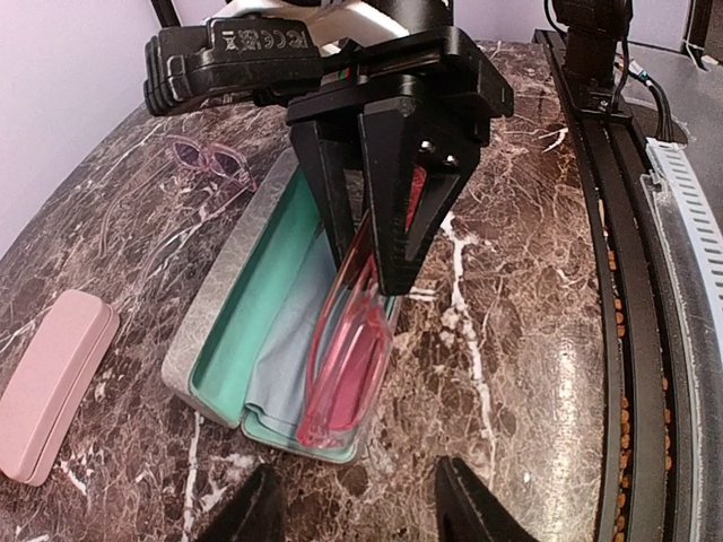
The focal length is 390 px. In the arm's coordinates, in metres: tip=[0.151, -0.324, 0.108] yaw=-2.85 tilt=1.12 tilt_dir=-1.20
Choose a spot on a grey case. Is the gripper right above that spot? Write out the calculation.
Grey case: at (198, 339)
Spot straight below the gripper: (392, 509)
Gap right in the picture ≈ -0.070 m
Gap up in the picture ≈ 0.058 m
Picture right, in the arm's axes = (cos(yaw), sin(yaw)) = (cos(-2.85), sin(-2.85)) = (-0.958, -0.287)
Picture up, in the arm's axes = (-sin(yaw), cos(yaw)) = (0.287, -0.958)
Move = gap right · picture right + gap up · picture up = -0.070 · (-0.958, -0.287) + 0.058 · (0.287, -0.958) = (0.084, -0.035) m
New position = tip + move = (0.151, -0.324) + (0.084, -0.035) = (0.235, -0.359) m
Length of the move = √(0.084² + (-0.035)²) = 0.091 m
Lined up (within 0.02 m)? 0.091 ≥ 0.02, so no
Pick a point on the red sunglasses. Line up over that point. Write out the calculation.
Red sunglasses: at (345, 367)
Spot straight below the gripper: (392, 509)
Gap right in the picture ≈ -0.013 m
Gap up in the picture ≈ 0.055 m
Picture right, in the arm's axes = (cos(yaw), sin(yaw)) = (cos(-2.85), sin(-2.85)) = (-0.958, -0.287)
Picture up, in the arm's axes = (-sin(yaw), cos(yaw)) = (0.287, -0.958)
Move = gap right · picture right + gap up · picture up = -0.013 · (-0.958, -0.287) + 0.055 · (0.287, -0.958) = (0.028, -0.049) m
New position = tip + move = (0.151, -0.324) + (0.028, -0.049) = (0.179, -0.373) m
Length of the move = √(0.028² + (-0.049)²) = 0.056 m
Lined up to begin with (within 0.02 m)? 0.056 ≥ 0.02, so no
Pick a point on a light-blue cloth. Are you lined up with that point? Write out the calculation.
Light-blue cloth: at (277, 378)
Spot straight below the gripper: (392, 509)
Gap right in the picture ≈ -0.061 m
Gap up in the picture ≈ 0.073 m
Picture right, in the arm's axes = (cos(yaw), sin(yaw)) = (cos(-2.85), sin(-2.85)) = (-0.958, -0.287)
Picture up, in the arm's axes = (-sin(yaw), cos(yaw)) = (0.287, -0.958)
Move = gap right · picture right + gap up · picture up = -0.061 · (-0.958, -0.287) + 0.073 · (0.287, -0.958) = (0.079, -0.052) m
New position = tip + move = (0.151, -0.324) + (0.079, -0.052) = (0.230, -0.376) m
Length of the move = √(0.079² + (-0.052)²) = 0.095 m
Lined up (within 0.02 m)? 0.095 ≥ 0.02, so no
